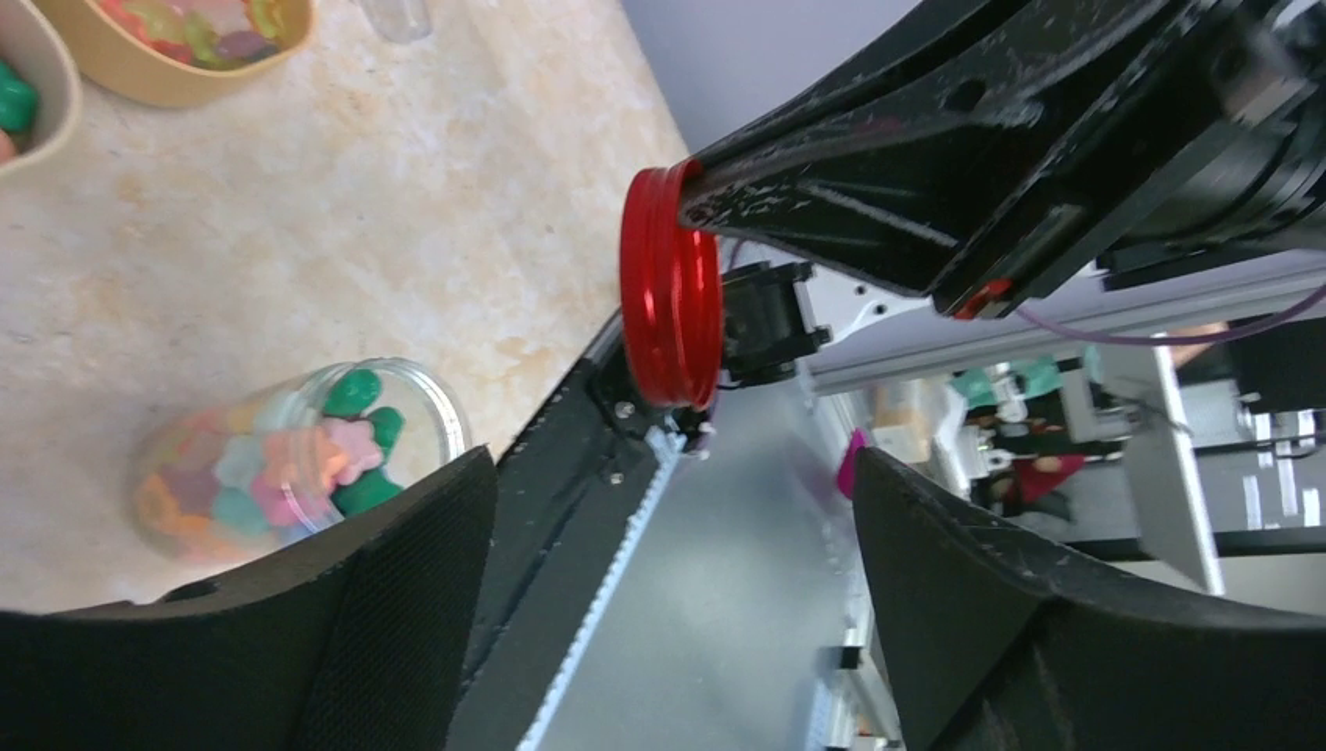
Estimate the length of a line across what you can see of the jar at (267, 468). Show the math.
True size ≈ 12.6 cm
Edge pixels: (136, 519), (452, 397)
Apparent size = √((452 - 136)² + (519 - 397)²) = 339 px
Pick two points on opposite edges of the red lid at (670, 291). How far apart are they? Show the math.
True size ≈ 5.9 cm
Edge pixels: (663, 169), (678, 404)
Apparent size = √((678 - 663)² + (404 - 169)²) = 235 px
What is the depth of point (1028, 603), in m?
0.074
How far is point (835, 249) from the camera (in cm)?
19.7
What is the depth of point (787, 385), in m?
0.833
